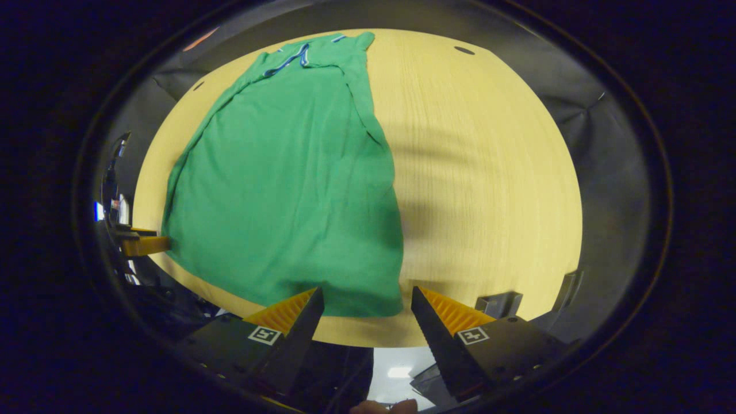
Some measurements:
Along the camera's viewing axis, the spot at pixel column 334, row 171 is 16.3 cm out.
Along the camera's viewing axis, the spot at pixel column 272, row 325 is 7.5 cm out.
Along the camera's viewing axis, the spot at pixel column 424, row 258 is 15.3 cm out.
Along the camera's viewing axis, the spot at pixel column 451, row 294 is 14.7 cm out.
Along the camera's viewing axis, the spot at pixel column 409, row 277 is 15.2 cm out.
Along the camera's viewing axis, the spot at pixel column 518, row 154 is 16.2 cm out.
